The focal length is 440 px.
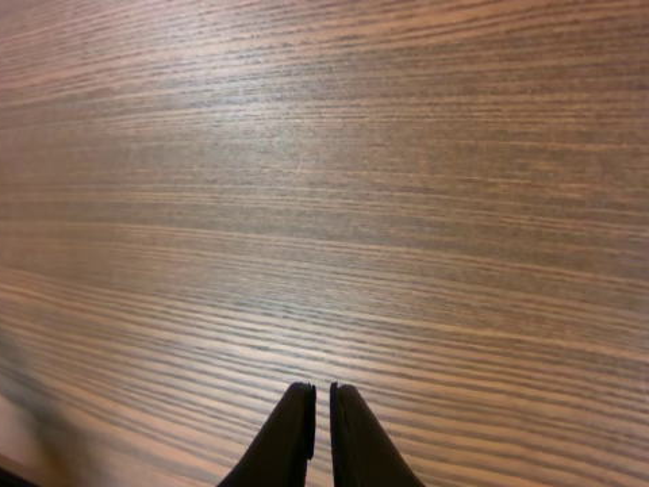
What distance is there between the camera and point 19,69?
0.273m

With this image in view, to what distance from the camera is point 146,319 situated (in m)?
0.284

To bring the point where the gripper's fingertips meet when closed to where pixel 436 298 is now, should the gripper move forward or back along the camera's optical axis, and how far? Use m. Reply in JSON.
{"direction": "forward", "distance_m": 0.100}

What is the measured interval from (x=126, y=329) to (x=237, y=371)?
0.299 ft

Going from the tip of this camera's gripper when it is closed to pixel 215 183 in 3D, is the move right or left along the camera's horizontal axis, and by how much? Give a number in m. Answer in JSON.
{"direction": "left", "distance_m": 0.056}

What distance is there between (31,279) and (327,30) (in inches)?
11.50

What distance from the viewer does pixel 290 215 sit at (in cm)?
21.6

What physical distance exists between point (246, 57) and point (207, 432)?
0.757 ft

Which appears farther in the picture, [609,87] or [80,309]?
[80,309]

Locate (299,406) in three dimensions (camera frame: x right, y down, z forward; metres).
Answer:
(-0.004, 0.029, 0.078)

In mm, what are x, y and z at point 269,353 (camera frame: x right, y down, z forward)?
(-31, 62, 246)

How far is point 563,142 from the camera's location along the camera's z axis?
0.519 ft

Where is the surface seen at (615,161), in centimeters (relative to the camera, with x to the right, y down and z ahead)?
(10.2, -2.9, 15.3)

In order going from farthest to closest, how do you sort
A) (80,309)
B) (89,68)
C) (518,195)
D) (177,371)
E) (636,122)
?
(80,309) > (177,371) > (89,68) > (518,195) > (636,122)

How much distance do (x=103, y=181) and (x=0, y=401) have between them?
0.287 metres

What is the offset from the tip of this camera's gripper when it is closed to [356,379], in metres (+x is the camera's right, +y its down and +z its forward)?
(0.017, 0.035, 0.130)

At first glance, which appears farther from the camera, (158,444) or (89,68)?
(158,444)

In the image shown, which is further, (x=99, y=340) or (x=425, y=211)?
(x=99, y=340)

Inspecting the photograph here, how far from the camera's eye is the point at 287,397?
3.28 inches

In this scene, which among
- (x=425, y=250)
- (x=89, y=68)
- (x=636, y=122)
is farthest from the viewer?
(x=89, y=68)

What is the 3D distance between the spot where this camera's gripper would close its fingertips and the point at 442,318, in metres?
0.114

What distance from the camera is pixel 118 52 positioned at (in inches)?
9.26

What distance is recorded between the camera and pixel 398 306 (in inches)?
8.03

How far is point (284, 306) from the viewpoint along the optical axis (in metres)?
0.232

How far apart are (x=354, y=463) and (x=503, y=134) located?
0.467 ft

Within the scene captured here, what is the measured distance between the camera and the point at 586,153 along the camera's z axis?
0.512ft

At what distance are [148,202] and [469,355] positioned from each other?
7.59 inches
